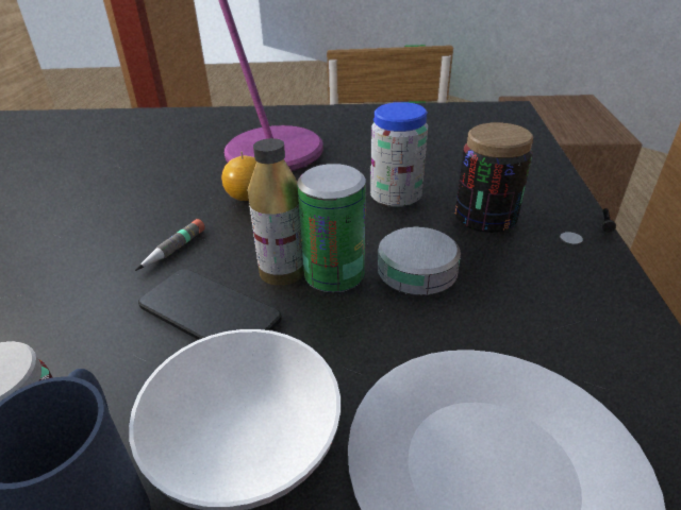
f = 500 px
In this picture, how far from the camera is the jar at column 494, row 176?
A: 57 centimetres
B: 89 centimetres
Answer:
A
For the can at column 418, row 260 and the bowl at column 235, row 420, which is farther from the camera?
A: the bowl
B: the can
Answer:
B
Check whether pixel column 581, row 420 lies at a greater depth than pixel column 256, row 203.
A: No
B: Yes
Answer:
A
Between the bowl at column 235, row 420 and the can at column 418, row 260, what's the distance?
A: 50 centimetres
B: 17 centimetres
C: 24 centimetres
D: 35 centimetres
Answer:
C
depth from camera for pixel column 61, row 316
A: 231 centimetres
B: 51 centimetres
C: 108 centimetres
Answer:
B
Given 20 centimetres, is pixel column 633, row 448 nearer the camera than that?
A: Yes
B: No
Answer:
B
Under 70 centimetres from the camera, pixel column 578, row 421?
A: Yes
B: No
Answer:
A
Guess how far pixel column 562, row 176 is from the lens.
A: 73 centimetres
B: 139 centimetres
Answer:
A
